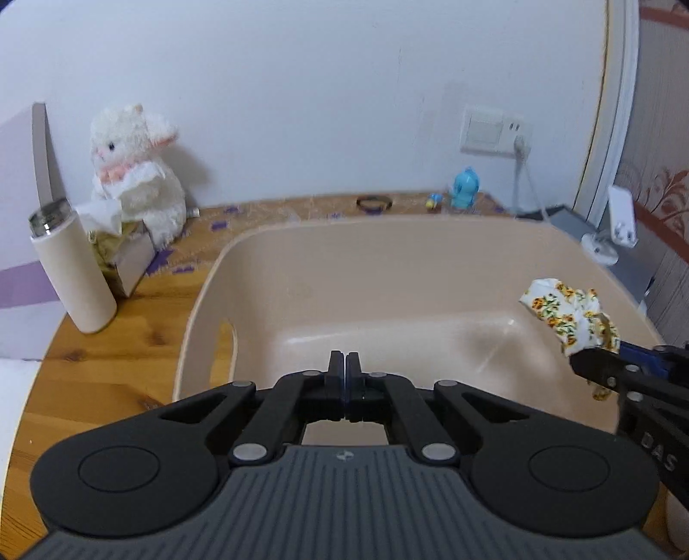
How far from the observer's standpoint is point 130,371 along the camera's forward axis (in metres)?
0.260

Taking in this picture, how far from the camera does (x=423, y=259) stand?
0.272m

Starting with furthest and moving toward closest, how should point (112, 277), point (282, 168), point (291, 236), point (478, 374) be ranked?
point (282, 168), point (112, 277), point (478, 374), point (291, 236)

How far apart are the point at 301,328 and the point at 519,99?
0.597 meters

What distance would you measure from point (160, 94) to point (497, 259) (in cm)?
53.5

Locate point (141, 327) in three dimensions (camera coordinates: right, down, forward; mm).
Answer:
(-230, 53, 307)

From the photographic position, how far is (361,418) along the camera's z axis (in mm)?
97

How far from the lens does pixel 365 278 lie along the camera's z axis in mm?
276

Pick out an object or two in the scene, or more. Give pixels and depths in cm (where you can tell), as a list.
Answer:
- beige plastic basket (215, 276): 19.4 cm
- dark ring (373, 203)
- cream bottle (71, 267): 24.4 cm
- blue figurine (464, 190): 52.2 cm
- tissue box (125, 254): 33.7 cm
- white plush toy (134, 172): 35.7 cm

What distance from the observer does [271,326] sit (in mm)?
284

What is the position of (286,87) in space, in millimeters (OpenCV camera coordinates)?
(-94, -305, 437)

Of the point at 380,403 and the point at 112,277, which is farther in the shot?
the point at 112,277

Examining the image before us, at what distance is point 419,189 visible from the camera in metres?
0.600

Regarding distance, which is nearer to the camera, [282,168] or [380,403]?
[380,403]

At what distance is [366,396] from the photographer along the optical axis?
0.099 meters

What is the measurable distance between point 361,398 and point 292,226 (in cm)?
16.9

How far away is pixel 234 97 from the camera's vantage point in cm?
42.9

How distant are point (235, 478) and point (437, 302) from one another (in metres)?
0.274
